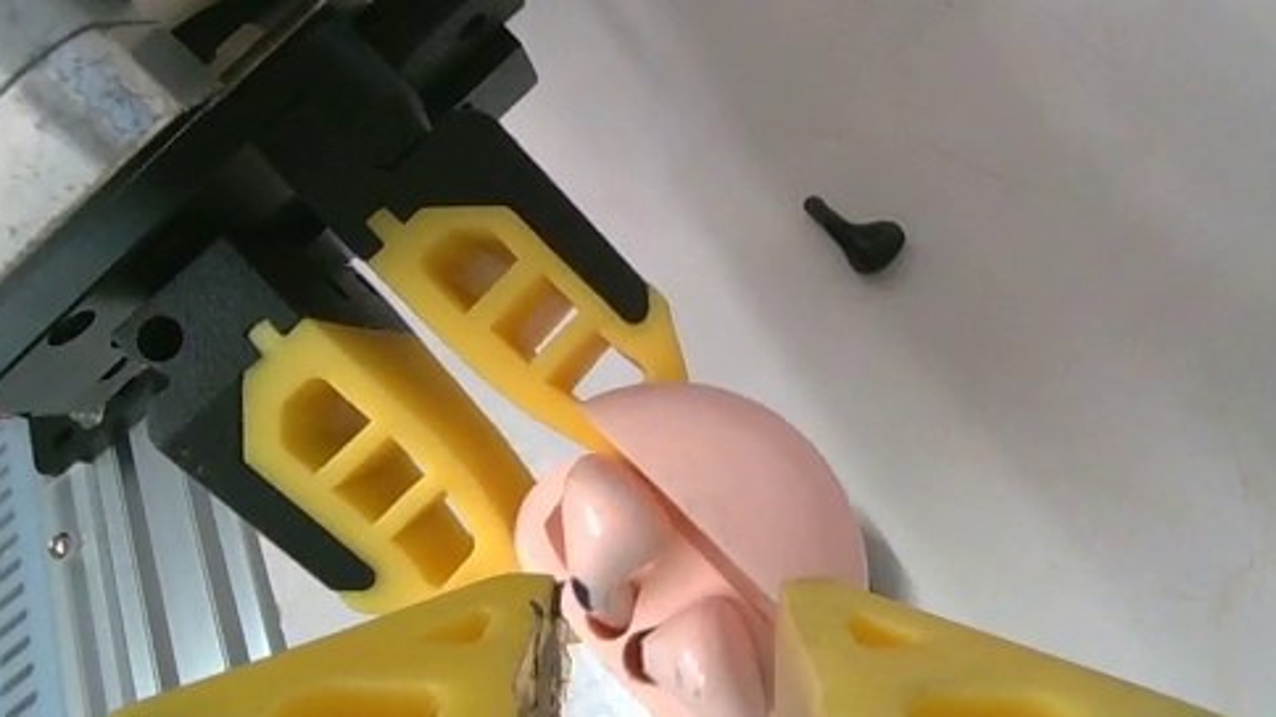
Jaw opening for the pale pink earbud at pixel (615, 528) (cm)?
1.2 cm
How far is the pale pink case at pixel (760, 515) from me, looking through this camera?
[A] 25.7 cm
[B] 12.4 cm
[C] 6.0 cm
B
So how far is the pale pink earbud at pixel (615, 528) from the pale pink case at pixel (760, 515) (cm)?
1.8 cm
